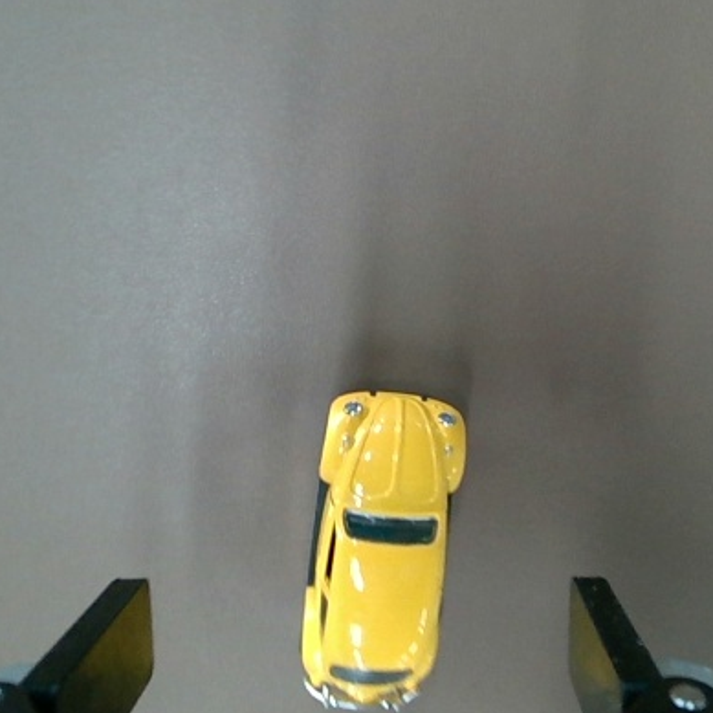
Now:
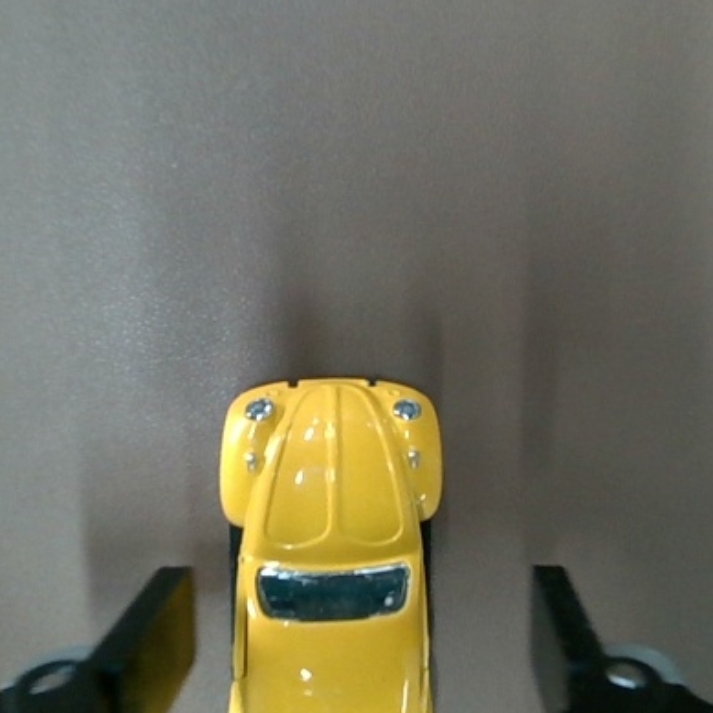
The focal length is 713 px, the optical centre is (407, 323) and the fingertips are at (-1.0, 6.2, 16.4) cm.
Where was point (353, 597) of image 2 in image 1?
[402, 533]
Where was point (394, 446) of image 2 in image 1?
[437, 441]
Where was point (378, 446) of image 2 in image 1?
[427, 440]
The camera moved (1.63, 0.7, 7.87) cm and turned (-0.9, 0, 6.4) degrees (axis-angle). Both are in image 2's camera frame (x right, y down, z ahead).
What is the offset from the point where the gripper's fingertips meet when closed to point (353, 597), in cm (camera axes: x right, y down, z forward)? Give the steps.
In image 1: (402, 533)
Lens distortion: small
Without the rotation = (402, 533) rotated by (0.9, 0, -6.4) degrees = (425, 520)
Disparity in y = 520 − 597 = -77 px
Pixels from centre = 520 − 323 = 197 px
Depth = (focal length × move down − pixels from centre × move ahead) ÷ disparity = (713 × 0.7 − 197 × 7.87) ÷ (-77) = (499.1 − 1550.39) ÷ (-77) = -1051.29 ÷ (-77) = 13.7 cm
Right of the camera = (x − centre x) × depth ÷ focal length = (353 − 407) × 13.7 ÷ 713 = -1.0 cm
Down from the camera = (y − centre y) × depth ÷ focal length = (597 − 323) × 13.7 ÷ 713 = 5.3 cm
Offset = (right, down, depth) − fingertips = (-1.0, 5.3, 13.7) − (-1.0, 6.2, 16.4) = (0.0, -0.9, -2.7) cm
Between the fingers? maybe
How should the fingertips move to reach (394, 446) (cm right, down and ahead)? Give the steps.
In image 1: (437, 441)
Lens distortion: small
Without the rotation = (437, 441) rotated by (0.9, 0, -6.4) degrees = (449, 425)
Disparity in x = 449 − 394 = 55 px
Pixels from centre = 449 − 407 = 42 px
Depth = (focal length × move right − pixels from centre × move ahead) ÷ disparity = (713 × 1.63 − 42 × 7.87) ÷ 55 = (1162.19 − 330.54) ÷ 55 = 831.65 ÷ 55 = 15.1 cm
Right of the camera = (x − centre x) × depth ÷ focal length = (394 − 407) × 15.1 ÷ 713 = -0.3 cm
Down from the camera = (y − centre y) × depth ÷ focal length = (446 − 323) × 15.1 ÷ 713 = 2.6 cm
Offset = (right, down, depth) − fingertips = (-0.3, 2.6, 15.1) − (-1.0, 6.2, 16.4) = (0.7, -3.6, -1.3) cm
Between the fingers? no
